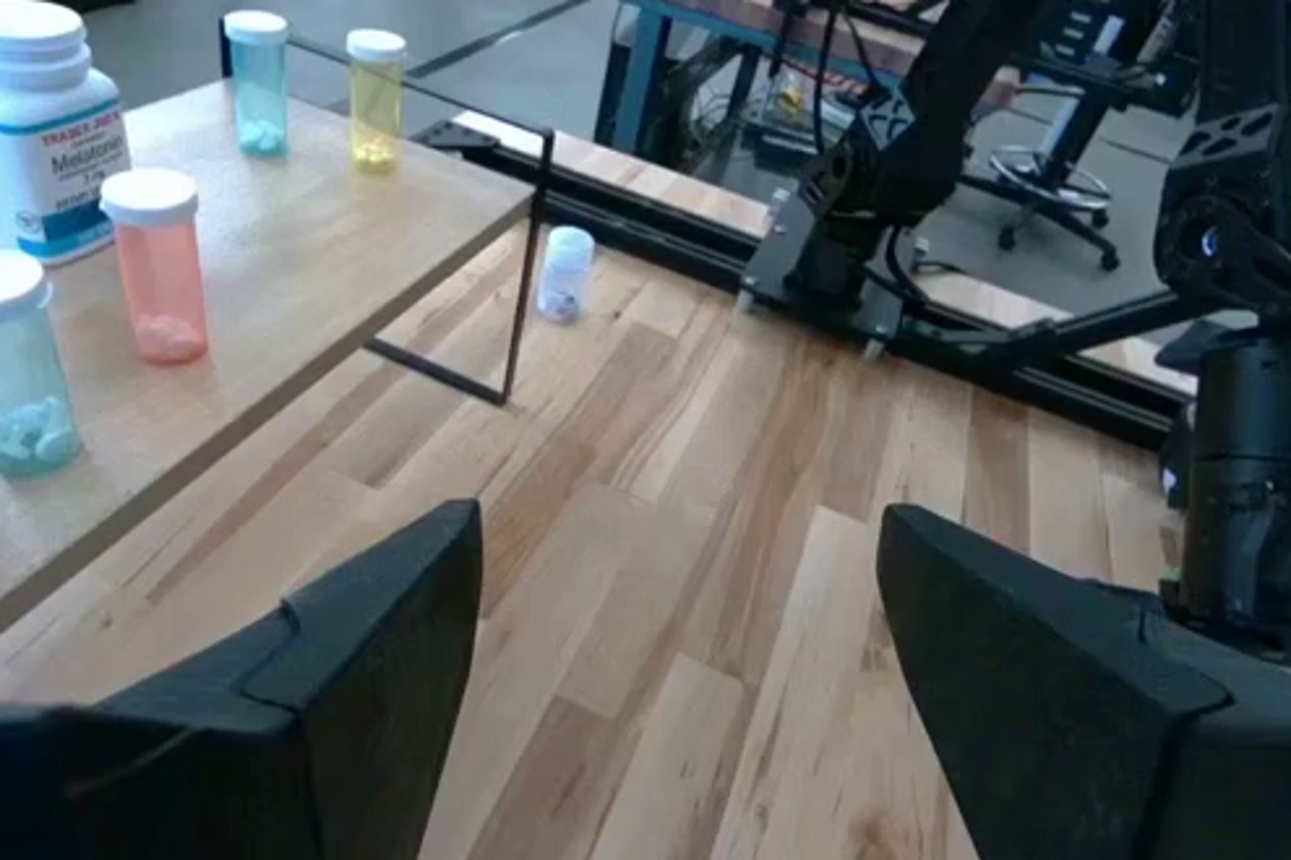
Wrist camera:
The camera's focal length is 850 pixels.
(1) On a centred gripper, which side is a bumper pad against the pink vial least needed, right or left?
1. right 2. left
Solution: 1.
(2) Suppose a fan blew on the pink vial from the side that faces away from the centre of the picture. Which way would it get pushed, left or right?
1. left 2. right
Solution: 2.
